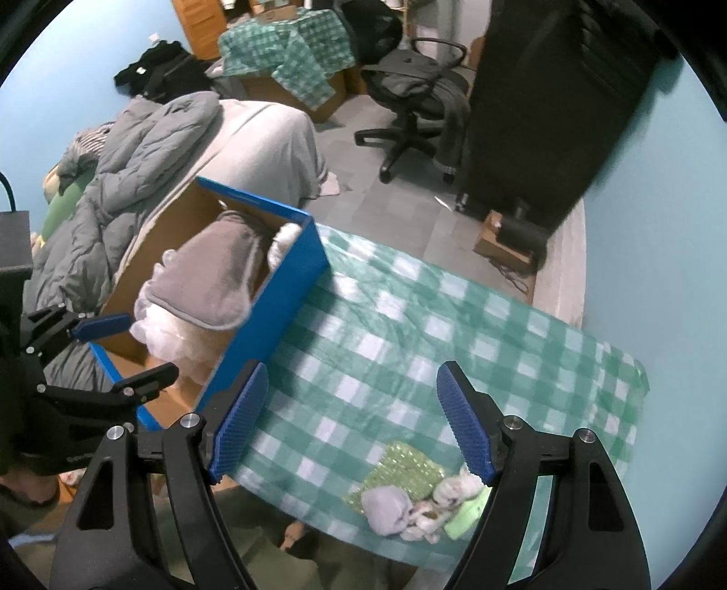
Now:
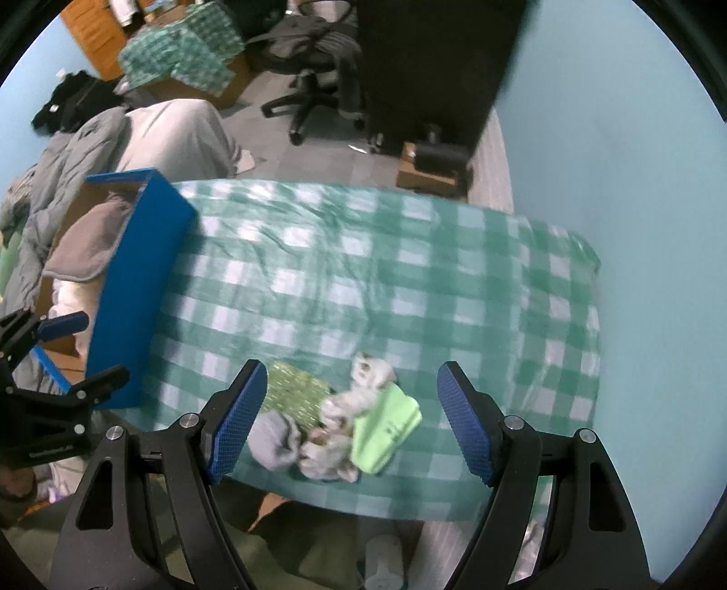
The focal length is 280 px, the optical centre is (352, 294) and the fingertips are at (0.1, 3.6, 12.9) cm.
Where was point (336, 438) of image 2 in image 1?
[444, 513]
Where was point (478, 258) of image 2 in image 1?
[571, 378]
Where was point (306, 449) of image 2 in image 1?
[414, 519]
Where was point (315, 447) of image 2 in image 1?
[425, 519]
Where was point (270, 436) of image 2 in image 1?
[394, 509]
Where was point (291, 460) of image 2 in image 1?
[402, 528]
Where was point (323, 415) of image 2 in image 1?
[439, 495]
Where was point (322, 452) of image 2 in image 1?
[432, 525]
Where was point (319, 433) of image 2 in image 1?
[431, 508]
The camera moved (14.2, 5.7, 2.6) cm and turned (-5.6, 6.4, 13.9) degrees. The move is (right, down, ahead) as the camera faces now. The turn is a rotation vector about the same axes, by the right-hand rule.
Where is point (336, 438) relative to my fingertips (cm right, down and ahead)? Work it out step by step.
Same point in image 1: (444, 513)
Lens distortion: too large to triangulate
Estimated depth: about 23.4 cm
Right of the camera: about -1.4 cm
Down from the camera: about 13.3 cm
From the fingertips = (right, down, depth) - fingertips = (-1.4, 13.3, 23.4) - (0.1, 3.6, 12.9) = (-1.5, 9.7, 10.5) cm
Would the fingertips close on that exact spot? no
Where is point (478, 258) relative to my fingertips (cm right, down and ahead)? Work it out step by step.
Same point in image 1: (571, 378)
Lens distortion: too large to triangulate
Estimated depth: about 31.0 cm
Right of the camera: about 15.2 cm
Down from the camera: about -4.3 cm
From the fingertips = (right, down, depth) - fingertips = (15.2, -4.3, 31.0) - (0.1, 3.6, 12.9) = (15.1, -7.9, 18.1) cm
Would the fingertips close on that exact spot? no
